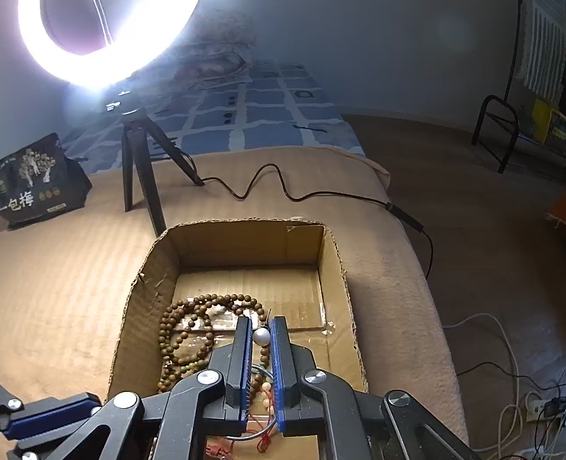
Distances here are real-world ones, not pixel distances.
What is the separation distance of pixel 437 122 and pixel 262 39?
4.014ft

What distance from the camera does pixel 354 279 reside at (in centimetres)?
29.2

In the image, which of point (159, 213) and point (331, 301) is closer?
point (331, 301)

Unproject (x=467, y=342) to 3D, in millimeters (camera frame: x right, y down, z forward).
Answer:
(481, 271, 528)

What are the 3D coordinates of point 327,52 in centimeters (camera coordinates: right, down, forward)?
(27.3, -101.7, 129.1)

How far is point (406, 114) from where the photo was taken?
1521 millimetres

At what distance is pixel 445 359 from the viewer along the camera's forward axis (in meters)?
0.22

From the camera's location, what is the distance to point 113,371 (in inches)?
5.89

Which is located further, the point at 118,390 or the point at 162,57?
the point at 162,57

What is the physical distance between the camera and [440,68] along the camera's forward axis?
126.2cm

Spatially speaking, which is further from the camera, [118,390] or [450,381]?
[450,381]

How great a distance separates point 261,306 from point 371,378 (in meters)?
0.13

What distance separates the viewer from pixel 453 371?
0.696 feet

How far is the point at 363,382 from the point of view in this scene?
150 millimetres

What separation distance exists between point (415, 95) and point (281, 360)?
1830 mm

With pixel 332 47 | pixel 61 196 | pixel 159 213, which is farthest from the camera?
pixel 332 47

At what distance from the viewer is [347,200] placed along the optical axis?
0.39m

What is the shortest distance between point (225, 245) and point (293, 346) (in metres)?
0.19

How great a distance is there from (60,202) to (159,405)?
492mm

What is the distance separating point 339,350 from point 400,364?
79mm

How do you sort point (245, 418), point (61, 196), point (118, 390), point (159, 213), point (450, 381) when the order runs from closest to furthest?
1. point (245, 418)
2. point (118, 390)
3. point (450, 381)
4. point (159, 213)
5. point (61, 196)

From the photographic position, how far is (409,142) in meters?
1.30

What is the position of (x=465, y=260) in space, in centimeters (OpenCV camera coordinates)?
(59.4, 8.4, 72.8)
